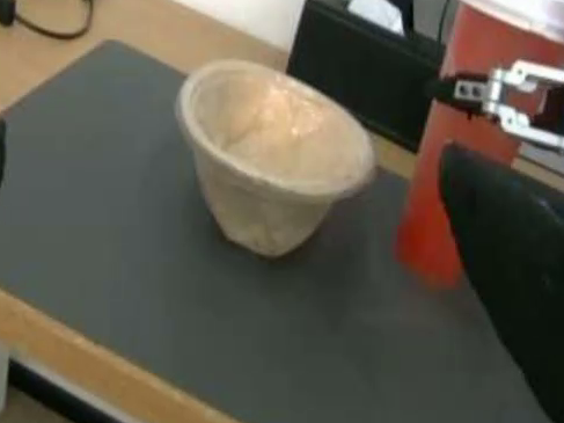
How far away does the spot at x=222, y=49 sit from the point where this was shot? approximately 79.4 cm
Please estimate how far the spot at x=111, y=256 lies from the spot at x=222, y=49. approximately 46.6 cm
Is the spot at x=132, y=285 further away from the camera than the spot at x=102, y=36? no
